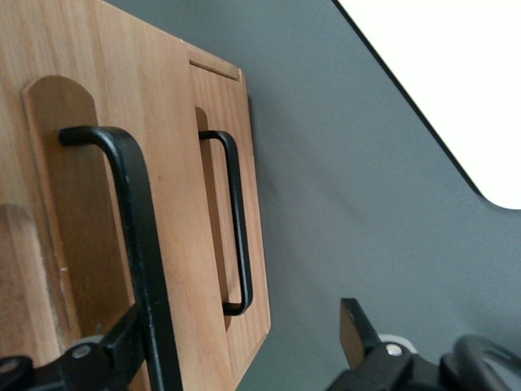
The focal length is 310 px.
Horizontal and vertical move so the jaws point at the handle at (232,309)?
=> Left: 2.1 cm, down: 7.0 cm.
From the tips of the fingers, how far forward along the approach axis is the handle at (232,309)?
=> 13.1 cm.
